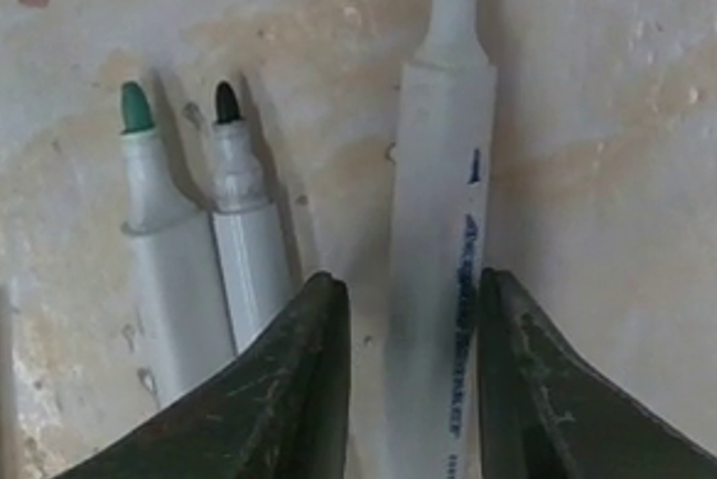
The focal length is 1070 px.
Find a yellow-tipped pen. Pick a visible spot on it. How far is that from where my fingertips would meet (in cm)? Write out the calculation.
Where the fingertips would meet: pixel (414, 296), depth ~ 14.9 cm
Yellow-tipped pen: pixel (443, 168), depth ~ 14.3 cm
Forward = object depth - fingertip depth = 14.3 - 14.9 = -0.6 cm
Right of the fingertips ~ 0.4 cm
Down from the fingertips ~ -1.8 cm
Distance = sqrt(forward**2 + right**2 + down**2) = sqrt((-0.6)**2 + 0.4**2 + (-1.8)**2) = 1.9 cm
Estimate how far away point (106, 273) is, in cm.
15.8
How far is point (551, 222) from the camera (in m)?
0.151
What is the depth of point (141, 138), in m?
0.148
